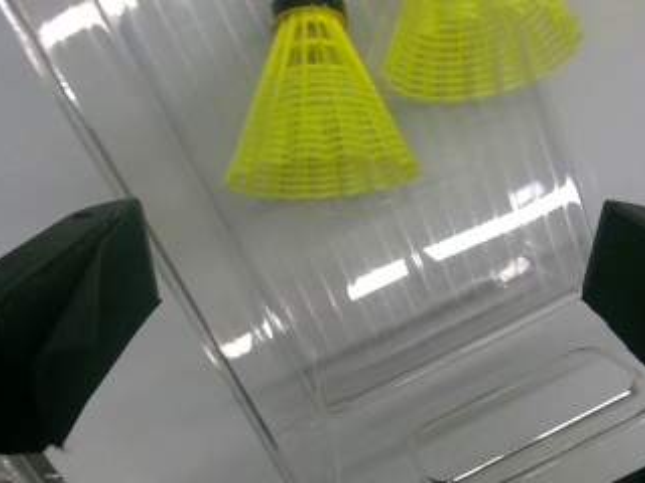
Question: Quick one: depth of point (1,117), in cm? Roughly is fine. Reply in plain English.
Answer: Point (1,117) sits about 17 cm away.

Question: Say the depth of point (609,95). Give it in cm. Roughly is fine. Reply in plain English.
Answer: Maybe 19 cm.

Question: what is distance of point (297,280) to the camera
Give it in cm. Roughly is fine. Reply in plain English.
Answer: Depth: 19 cm.

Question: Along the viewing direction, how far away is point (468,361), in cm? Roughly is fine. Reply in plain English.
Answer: It's 21 cm away.

